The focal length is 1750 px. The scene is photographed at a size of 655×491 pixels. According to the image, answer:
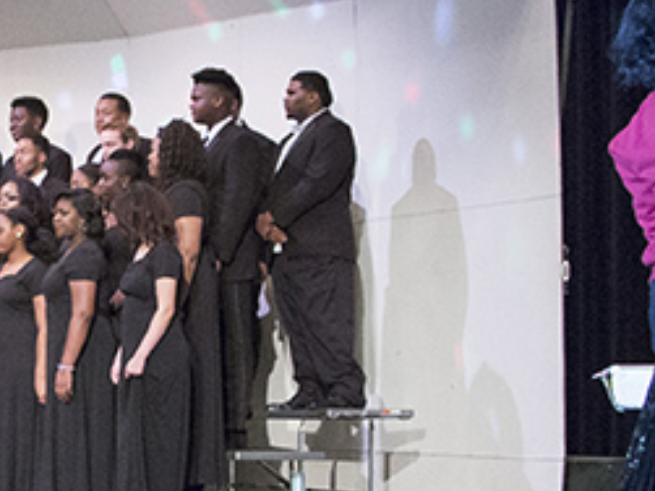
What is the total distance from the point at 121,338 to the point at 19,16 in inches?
104

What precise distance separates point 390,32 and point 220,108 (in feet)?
2.66

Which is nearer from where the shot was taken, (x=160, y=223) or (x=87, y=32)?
(x=160, y=223)

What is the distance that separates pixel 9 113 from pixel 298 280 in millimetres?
2348

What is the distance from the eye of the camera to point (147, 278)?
22.5ft

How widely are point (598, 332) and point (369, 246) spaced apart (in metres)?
1.64

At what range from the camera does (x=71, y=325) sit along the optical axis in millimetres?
7009

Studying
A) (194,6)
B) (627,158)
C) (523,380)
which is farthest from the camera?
(194,6)

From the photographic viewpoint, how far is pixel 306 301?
7.51 meters

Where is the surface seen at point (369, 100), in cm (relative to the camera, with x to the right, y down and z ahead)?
(18, -64, 783)

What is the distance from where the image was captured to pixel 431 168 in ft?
24.5

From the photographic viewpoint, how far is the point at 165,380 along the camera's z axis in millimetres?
6878

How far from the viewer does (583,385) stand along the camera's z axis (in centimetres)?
885

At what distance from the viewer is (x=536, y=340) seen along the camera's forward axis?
6882mm

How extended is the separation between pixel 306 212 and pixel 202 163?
0.50 metres

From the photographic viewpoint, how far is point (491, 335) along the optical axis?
7113 millimetres

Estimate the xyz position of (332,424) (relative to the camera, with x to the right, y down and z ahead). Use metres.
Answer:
(0.02, 0.81, 7.97)

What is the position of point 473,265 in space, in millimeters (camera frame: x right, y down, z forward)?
(588, 79, 7226)

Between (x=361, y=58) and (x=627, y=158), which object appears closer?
(x=627, y=158)

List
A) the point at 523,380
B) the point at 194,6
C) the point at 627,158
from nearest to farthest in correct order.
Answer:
the point at 627,158
the point at 523,380
the point at 194,6

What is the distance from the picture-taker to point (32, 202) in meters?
7.55

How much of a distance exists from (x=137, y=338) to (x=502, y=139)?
165cm
